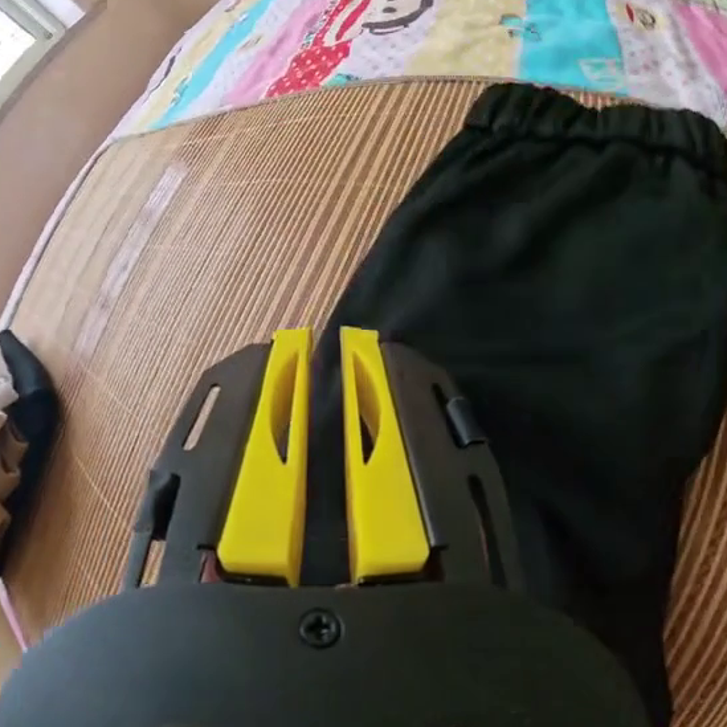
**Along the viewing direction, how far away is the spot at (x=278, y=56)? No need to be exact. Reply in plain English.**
The distance between the lens and the spot at (x=278, y=56) is 518 mm.

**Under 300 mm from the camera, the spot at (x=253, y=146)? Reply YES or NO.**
NO

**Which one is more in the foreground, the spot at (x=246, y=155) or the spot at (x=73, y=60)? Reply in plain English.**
Depth-wise, of the spot at (x=246, y=155) and the spot at (x=73, y=60), the nearer is the spot at (x=246, y=155).

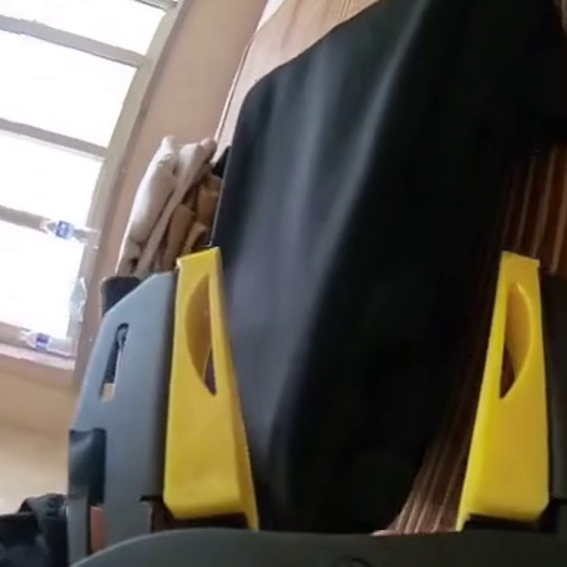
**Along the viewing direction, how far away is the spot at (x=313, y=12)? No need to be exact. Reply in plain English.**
The distance between the lens and the spot at (x=313, y=12) is 693 mm.

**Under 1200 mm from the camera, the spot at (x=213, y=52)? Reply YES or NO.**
NO

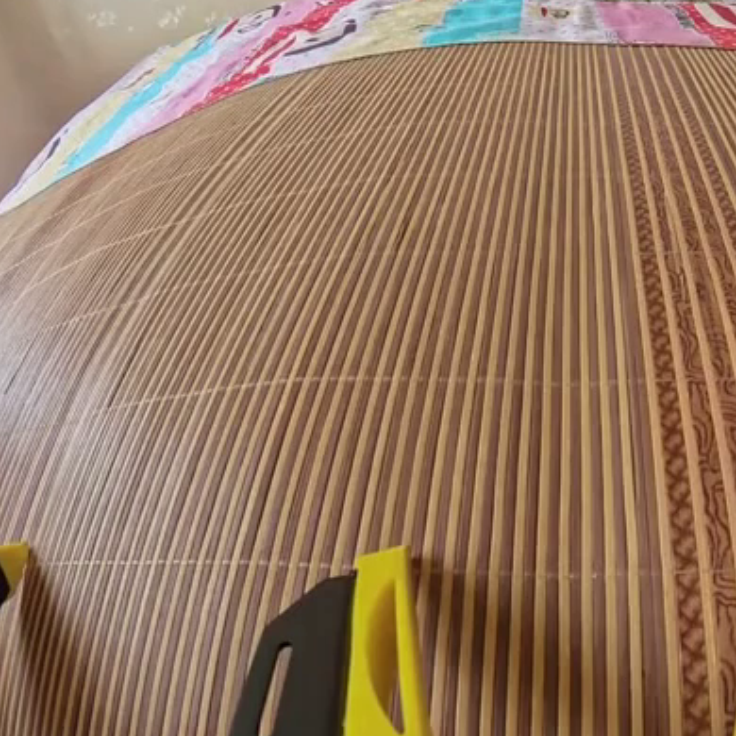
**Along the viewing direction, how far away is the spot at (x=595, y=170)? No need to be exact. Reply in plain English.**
The distance between the lens and the spot at (x=595, y=170) is 261 mm.

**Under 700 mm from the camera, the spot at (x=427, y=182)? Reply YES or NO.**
YES

